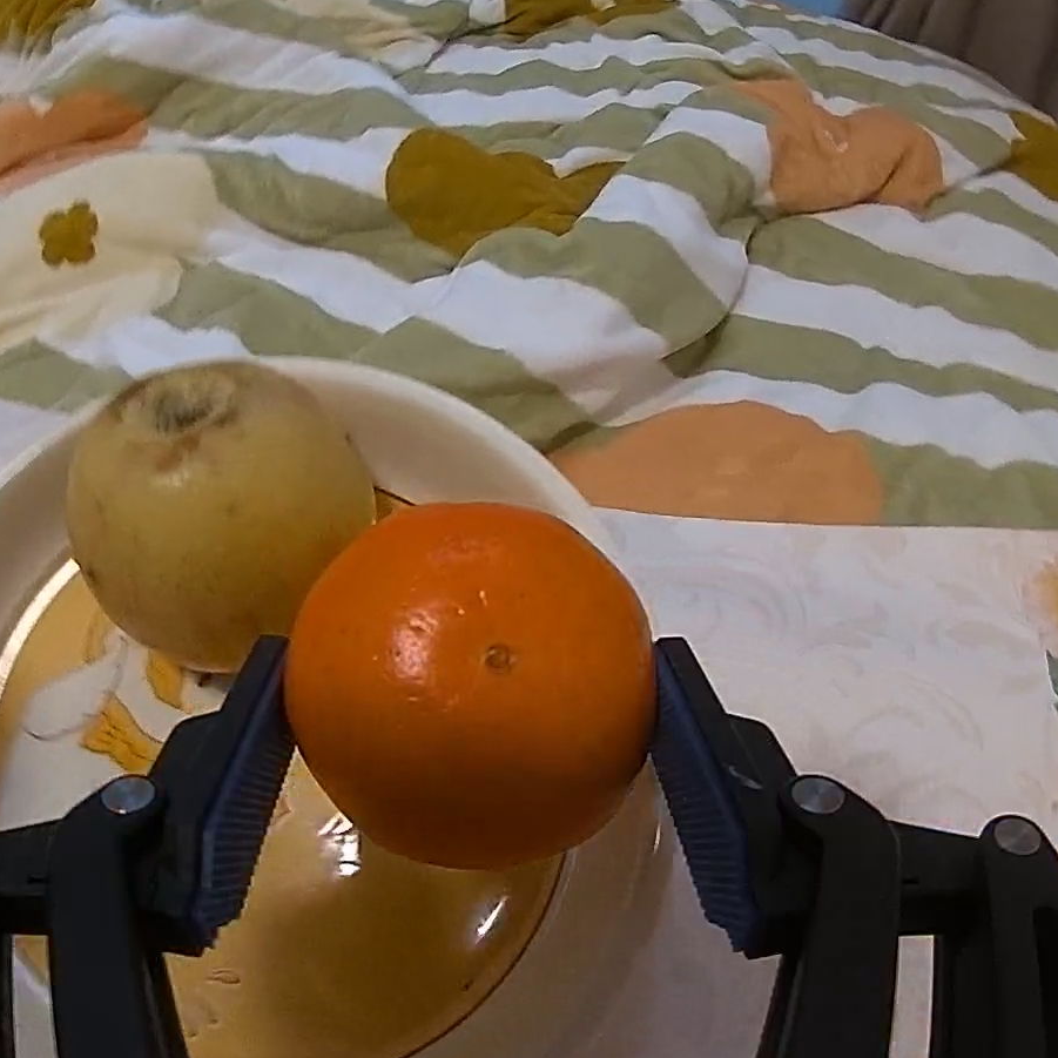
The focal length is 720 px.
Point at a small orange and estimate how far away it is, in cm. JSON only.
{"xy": [469, 668], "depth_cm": 8.9}
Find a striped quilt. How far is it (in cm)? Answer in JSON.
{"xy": [756, 261], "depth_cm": 52.6}
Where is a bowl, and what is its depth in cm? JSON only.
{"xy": [364, 1050], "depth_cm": 11.8}
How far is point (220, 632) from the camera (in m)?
0.14
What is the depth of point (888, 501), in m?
0.34
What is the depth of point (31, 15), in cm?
67.4
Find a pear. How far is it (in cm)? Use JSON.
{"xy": [215, 489], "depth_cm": 13.1}
